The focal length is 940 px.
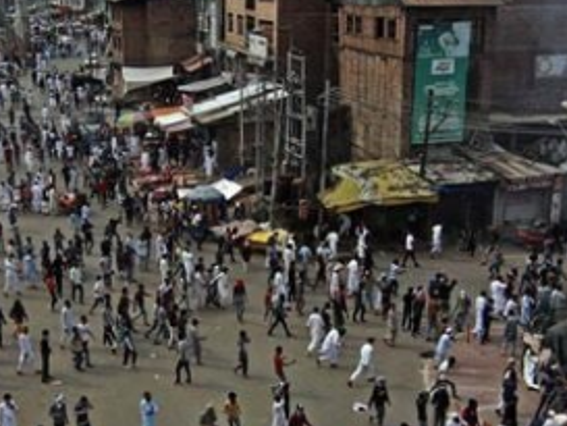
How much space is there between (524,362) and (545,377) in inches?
72.0

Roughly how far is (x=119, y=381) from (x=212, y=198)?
11.0 meters

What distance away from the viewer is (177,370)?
63.4 ft

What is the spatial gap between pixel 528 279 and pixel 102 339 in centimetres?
1029

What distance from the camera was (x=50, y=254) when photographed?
26410 millimetres

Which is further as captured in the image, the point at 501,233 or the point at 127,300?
the point at 501,233

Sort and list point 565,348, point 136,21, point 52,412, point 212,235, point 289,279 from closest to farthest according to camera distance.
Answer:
point 52,412, point 565,348, point 289,279, point 212,235, point 136,21

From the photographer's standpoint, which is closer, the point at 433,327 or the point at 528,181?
the point at 433,327

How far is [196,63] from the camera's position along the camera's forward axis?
4886cm

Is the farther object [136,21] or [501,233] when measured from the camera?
[136,21]

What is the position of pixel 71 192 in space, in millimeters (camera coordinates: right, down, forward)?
(-7753, -750, 33800)

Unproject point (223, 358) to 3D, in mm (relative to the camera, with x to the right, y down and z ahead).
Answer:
(-1354, 3226, 20604)

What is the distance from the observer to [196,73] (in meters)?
48.4

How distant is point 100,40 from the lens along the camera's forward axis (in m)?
77.2

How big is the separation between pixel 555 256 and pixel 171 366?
12.7 metres

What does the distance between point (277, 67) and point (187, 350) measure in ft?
63.1

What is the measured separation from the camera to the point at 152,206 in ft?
101

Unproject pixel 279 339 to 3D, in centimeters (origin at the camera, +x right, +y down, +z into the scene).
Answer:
(-12, 296, 2181)

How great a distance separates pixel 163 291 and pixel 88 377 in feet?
9.26

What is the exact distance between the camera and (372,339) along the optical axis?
21896mm

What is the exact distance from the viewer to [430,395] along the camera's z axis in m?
17.5

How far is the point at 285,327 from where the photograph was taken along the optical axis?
71.9 ft

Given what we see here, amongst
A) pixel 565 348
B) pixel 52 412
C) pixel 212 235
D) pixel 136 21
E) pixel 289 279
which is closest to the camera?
pixel 52 412
